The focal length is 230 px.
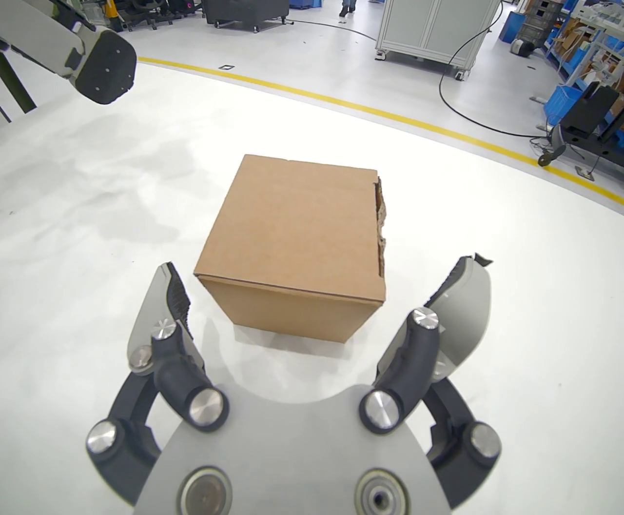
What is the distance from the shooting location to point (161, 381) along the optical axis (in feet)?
0.214

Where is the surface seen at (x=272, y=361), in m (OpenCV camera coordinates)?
(-0.020, 0.074, 0.156)

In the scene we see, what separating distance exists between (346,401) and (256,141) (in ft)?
0.969

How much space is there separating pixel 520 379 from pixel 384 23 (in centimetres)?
310.7

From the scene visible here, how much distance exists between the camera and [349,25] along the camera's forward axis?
3150 mm

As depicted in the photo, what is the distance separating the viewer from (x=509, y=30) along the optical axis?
133.46 inches

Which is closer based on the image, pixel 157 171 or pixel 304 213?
pixel 304 213

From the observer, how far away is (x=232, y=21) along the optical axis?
123.59 inches

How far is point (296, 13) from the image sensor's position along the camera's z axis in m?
3.534

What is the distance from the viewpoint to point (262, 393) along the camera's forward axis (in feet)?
0.476

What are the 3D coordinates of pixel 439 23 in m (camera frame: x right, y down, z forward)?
(1.265, -2.076, 1.940)

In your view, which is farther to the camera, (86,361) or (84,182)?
(84,182)

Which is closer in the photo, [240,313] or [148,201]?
[240,313]

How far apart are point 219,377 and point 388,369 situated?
0.121 m

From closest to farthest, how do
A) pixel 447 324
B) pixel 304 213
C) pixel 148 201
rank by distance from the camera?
1. pixel 447 324
2. pixel 304 213
3. pixel 148 201

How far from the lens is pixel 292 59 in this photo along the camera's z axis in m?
2.292

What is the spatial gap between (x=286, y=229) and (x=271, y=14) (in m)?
4.316

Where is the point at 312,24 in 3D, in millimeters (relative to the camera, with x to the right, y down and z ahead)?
(153, -3243, 3176)

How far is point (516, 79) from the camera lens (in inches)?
93.85

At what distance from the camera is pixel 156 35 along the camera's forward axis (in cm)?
280.1

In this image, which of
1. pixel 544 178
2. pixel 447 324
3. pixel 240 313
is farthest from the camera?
pixel 544 178

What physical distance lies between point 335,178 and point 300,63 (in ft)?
9.166

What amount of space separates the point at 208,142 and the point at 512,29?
5938 mm
